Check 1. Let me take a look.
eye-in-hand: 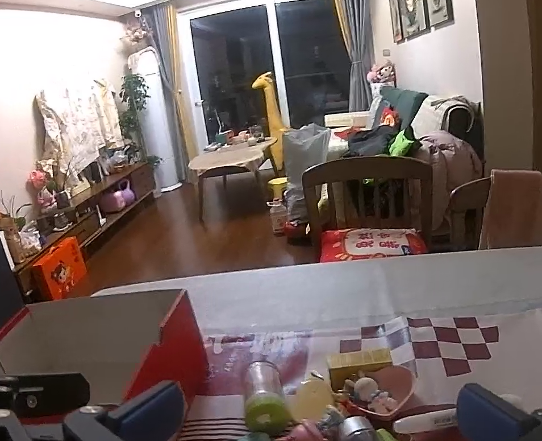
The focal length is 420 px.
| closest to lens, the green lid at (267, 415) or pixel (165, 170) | The green lid at (267, 415). |
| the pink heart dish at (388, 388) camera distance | 40.1 cm. |
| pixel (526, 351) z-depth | 42.4 cm. |
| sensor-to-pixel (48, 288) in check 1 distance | 249.0 cm. |
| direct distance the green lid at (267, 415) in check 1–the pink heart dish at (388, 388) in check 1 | 12.9 cm. |
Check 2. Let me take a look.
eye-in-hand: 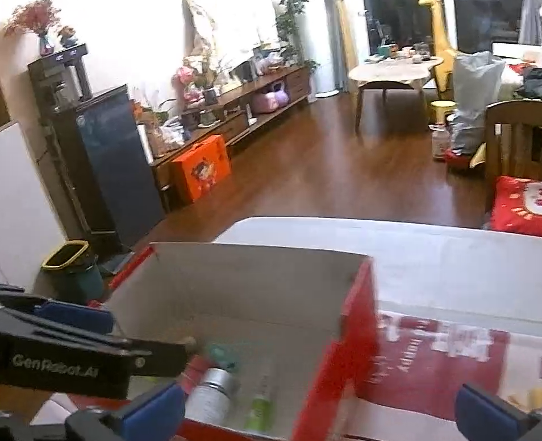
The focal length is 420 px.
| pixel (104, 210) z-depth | 224.2 cm. |
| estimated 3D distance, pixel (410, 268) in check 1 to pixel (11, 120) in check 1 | 317.6 cm. |
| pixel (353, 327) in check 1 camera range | 55.1 cm. |
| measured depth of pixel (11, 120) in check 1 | 275.7 cm. |
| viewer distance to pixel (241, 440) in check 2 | 24.9 cm. |
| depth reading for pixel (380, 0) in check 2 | 426.6 cm. |
